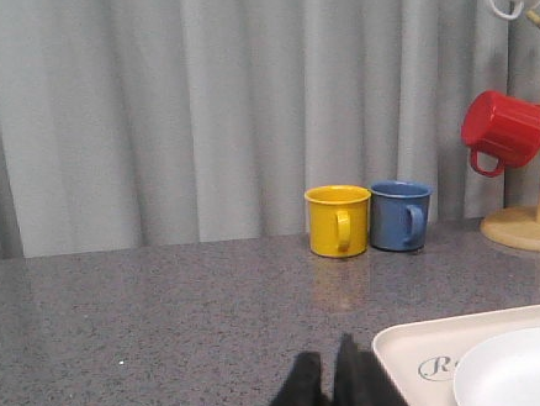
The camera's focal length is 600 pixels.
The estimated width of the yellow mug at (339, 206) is 6.7 centimetres.
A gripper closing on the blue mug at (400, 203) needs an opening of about 6.7 centimetres.
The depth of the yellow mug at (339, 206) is 66.4 centimetres.
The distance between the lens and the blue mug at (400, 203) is 68.5 centimetres.
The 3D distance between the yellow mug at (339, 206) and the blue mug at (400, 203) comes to 7.2 centimetres.
